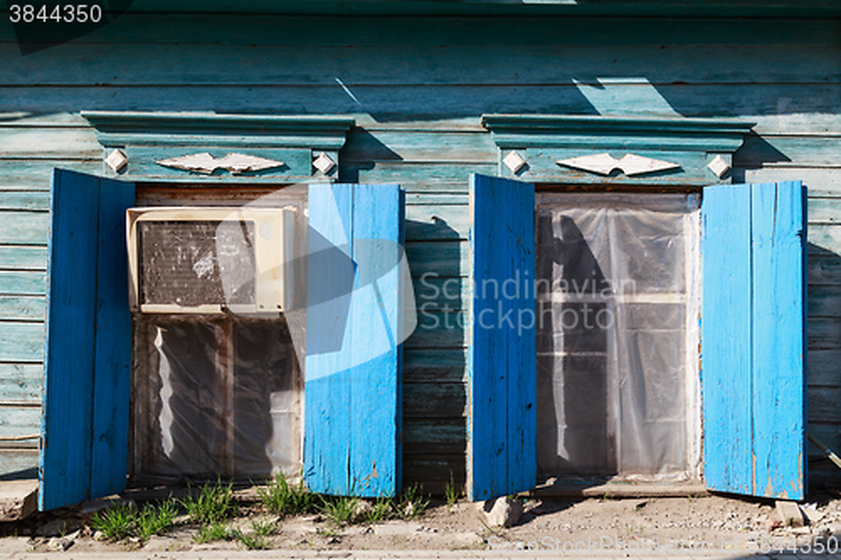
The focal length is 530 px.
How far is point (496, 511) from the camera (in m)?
2.79
